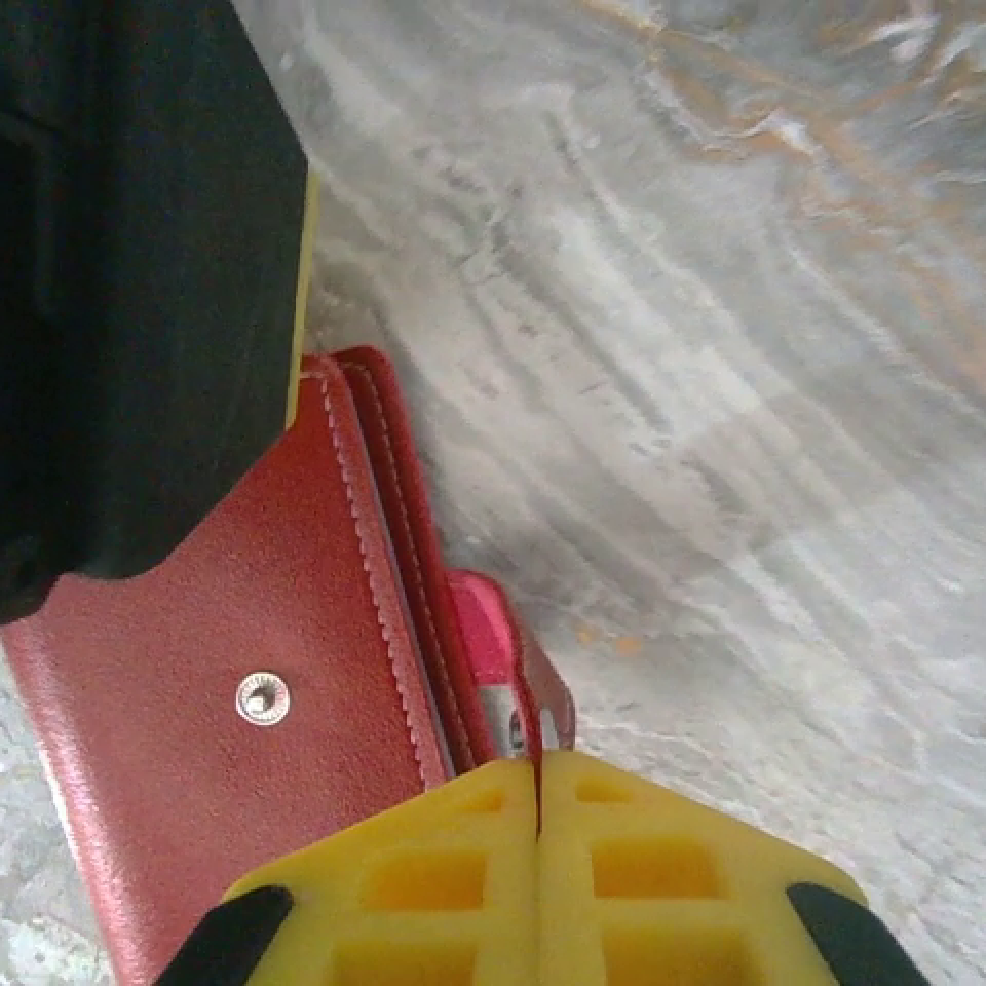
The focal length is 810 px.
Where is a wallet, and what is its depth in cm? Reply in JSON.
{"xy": [241, 699], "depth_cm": 13.5}
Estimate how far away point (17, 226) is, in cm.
6.4
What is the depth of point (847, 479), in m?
0.137
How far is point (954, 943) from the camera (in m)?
0.147
